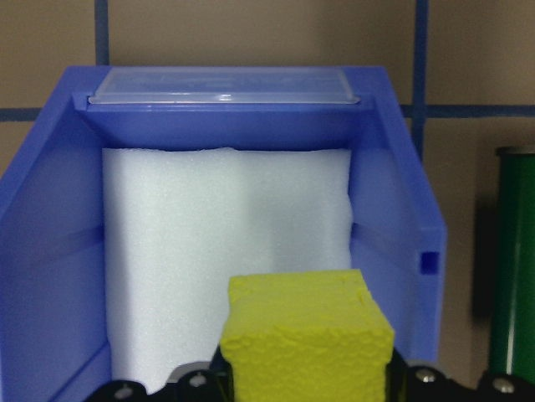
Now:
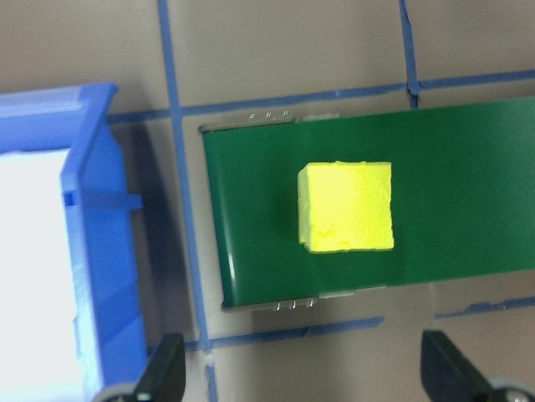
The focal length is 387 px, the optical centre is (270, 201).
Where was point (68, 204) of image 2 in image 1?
[428, 270]
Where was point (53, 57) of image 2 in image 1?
[265, 17]
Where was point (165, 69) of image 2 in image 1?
[414, 52]
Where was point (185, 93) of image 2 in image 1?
[436, 86]
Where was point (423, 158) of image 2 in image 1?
out of view
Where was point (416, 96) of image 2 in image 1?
out of view
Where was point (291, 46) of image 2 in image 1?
out of view
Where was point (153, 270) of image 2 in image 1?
hidden
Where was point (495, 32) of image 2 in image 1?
out of view
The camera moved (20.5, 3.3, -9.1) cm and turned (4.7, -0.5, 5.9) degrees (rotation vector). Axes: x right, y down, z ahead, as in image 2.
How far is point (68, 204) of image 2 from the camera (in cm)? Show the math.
Match in image 1: (428, 270)
Lens distortion: small
Corrected for the turn = (428, 270) rotated by (-4.7, 0.5, -5.9) degrees = (443, 286)
Shift in x = 443 - 68 = 375 px
Pixels from centre = 443 - 270 = 173 px
Depth = (focal length * move right - pixels from centre * move ahead) / shift = (387 * 20.5 - 173 * (-9.1)) / 375 = (7933.5 - (-1574.3)) / 375 = 9507.8 / 375 = 25.4 cm
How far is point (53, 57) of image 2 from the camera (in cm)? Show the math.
Match in image 1: (265, 17)
Lens distortion: small
Corrected for the turn = (265, 17) rotated by (-4.7, 0.5, -5.9) degrees = (252, 56)
Shift in x = 252 - 53 = 199 px
Pixels from centre = 252 - 270 = -18 px
Depth = (focal length * move right - pixels from centre * move ahead) / shift = (387 * 20.5 - (-18) * (-9.1)) / 199 = (7933.5 - 163.8) / 199 = 7769.7 / 199 = 39.0 cm
